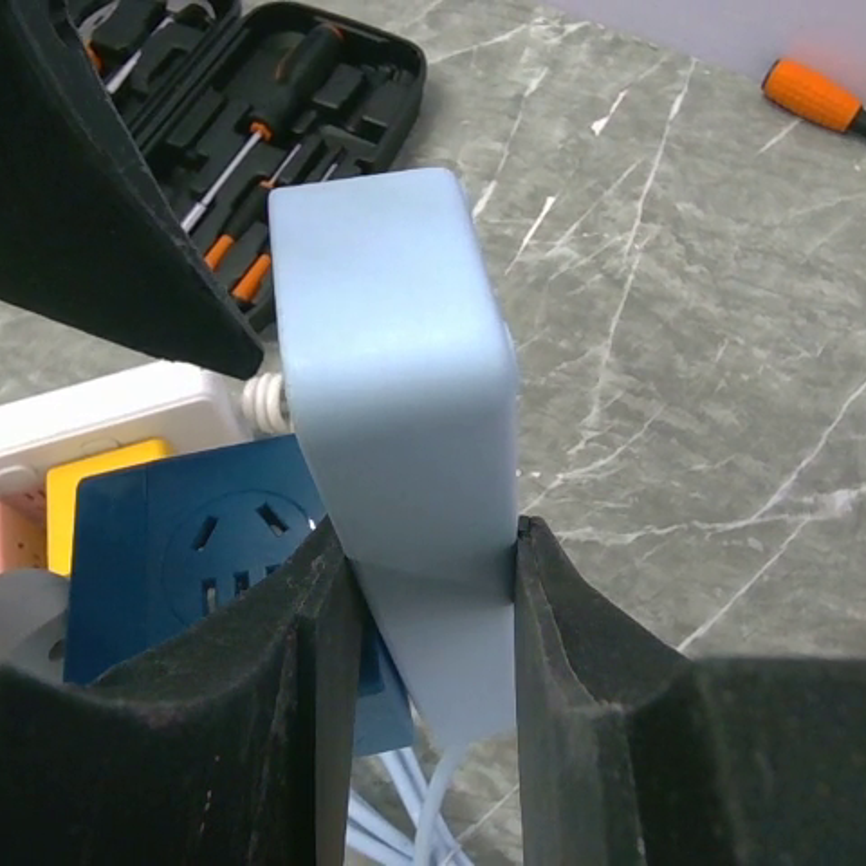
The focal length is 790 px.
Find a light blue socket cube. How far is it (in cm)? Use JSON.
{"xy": [397, 379], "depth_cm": 9.1}
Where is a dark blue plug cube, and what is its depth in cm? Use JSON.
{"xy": [183, 543], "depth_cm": 15.6}
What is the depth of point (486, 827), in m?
0.36
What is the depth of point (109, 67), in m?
0.55
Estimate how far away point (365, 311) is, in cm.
9.4
